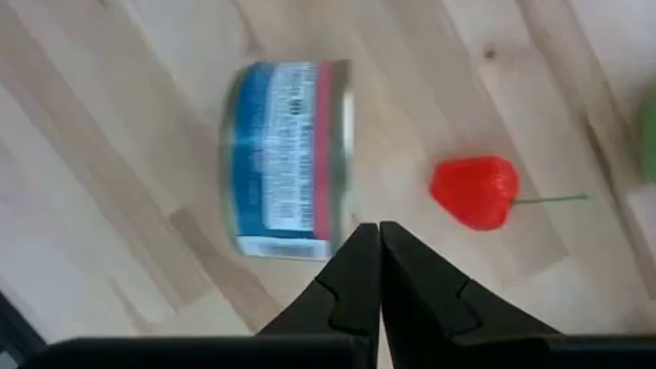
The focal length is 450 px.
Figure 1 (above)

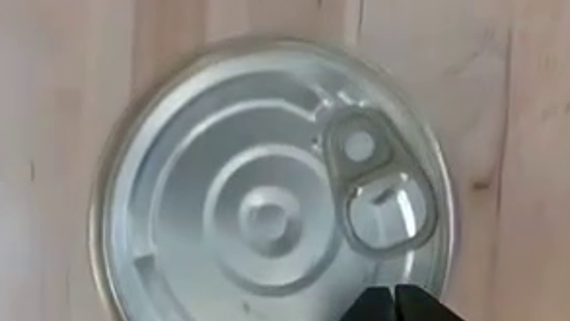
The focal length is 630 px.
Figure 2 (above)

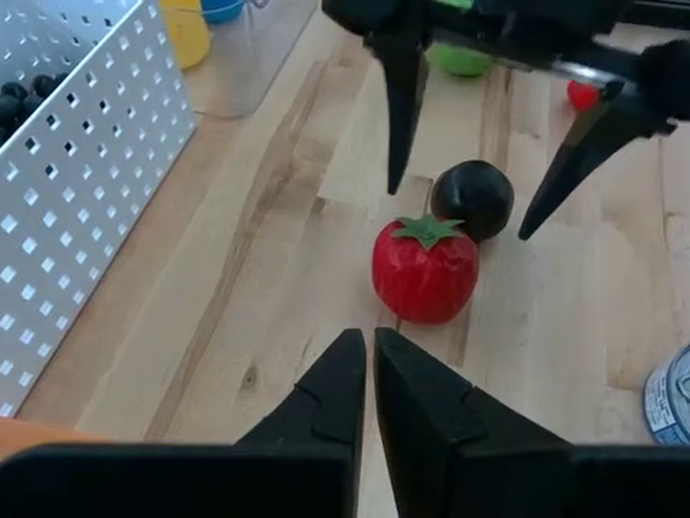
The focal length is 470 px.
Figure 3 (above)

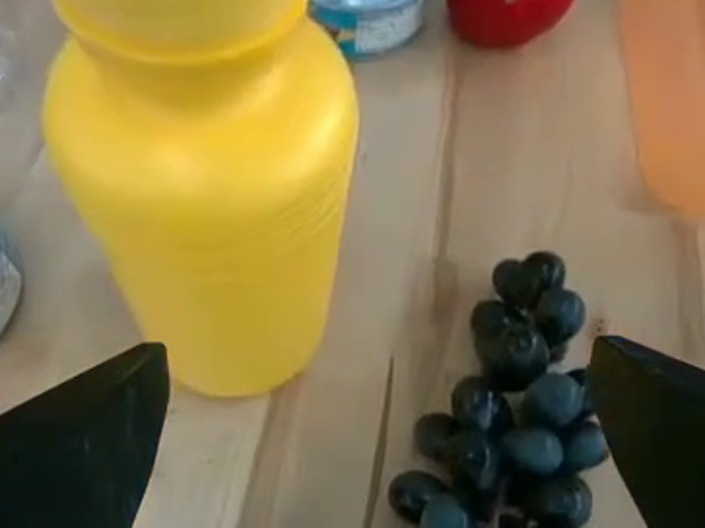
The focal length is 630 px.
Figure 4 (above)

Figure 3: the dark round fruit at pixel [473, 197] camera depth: 12.4 in
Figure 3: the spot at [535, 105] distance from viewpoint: 17.1 in
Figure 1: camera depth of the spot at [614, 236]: 9.7 in
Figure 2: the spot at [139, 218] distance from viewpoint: 5.9 in
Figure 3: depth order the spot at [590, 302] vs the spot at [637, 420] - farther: The spot at [590, 302]
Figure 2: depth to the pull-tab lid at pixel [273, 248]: 5.6 in
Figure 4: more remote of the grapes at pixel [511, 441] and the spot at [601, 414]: The grapes at pixel [511, 441]
